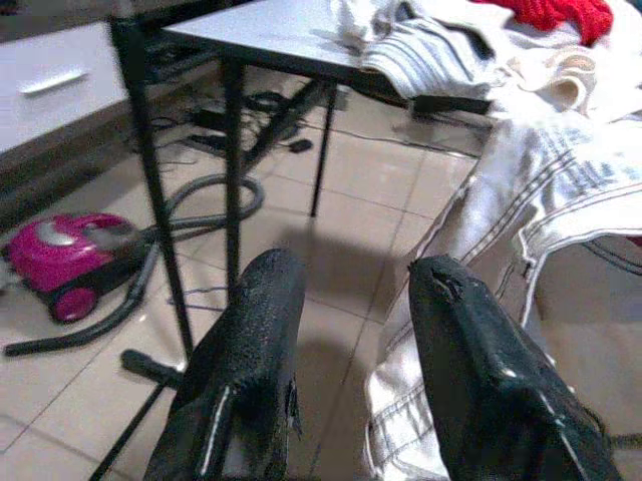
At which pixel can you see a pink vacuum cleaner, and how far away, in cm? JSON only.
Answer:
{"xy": [66, 251], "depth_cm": 95.2}

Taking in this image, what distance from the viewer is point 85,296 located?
0.99 meters

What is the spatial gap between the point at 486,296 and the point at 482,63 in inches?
16.37

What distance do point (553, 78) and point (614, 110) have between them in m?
0.07

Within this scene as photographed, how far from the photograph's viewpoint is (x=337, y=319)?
1102 mm

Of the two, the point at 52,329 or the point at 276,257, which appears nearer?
the point at 276,257

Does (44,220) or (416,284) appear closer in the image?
(416,284)

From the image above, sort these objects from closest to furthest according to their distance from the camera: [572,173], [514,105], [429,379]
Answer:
[429,379]
[572,173]
[514,105]

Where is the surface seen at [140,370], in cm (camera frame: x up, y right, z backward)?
(-27.2, -38.8, -89.1)

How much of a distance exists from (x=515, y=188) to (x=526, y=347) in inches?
10.78

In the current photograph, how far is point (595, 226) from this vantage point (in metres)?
0.26

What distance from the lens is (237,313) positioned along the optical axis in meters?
0.07

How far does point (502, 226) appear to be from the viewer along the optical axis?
1.031 ft

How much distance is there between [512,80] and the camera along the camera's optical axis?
424mm

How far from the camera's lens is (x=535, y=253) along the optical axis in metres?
0.27

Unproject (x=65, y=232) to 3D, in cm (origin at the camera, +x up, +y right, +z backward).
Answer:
(2.8, -60.8, -98.1)

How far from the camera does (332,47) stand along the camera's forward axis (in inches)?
19.42

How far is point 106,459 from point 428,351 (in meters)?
0.90
